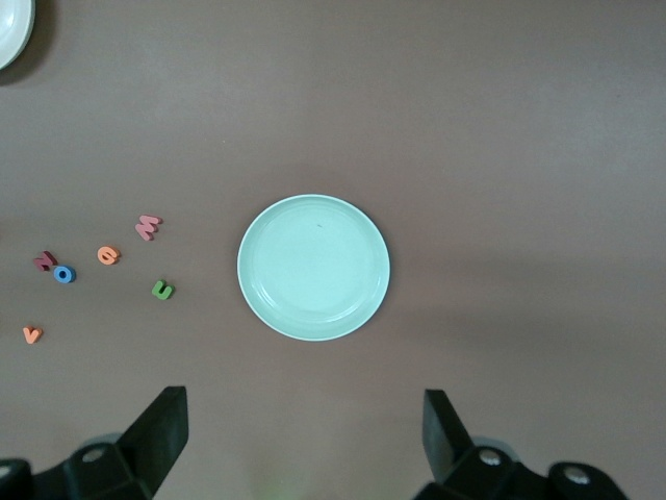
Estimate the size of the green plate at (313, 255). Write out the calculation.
True size: about 19.8 cm
Edges: (237, 267), (389, 267)
Size in pixels = 389 - 237 = 152 px
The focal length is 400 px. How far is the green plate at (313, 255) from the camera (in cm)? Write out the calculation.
Distance = focal length * true size / size in pixels = 400 * 19.8 / 152 = 52.1 cm
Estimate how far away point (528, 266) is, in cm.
53.4
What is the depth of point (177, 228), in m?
0.55
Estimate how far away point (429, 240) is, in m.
0.53
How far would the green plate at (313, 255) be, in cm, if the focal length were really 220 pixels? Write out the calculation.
Distance = focal length * true size / size in pixels = 220 * 19.8 / 152 = 28.7 cm
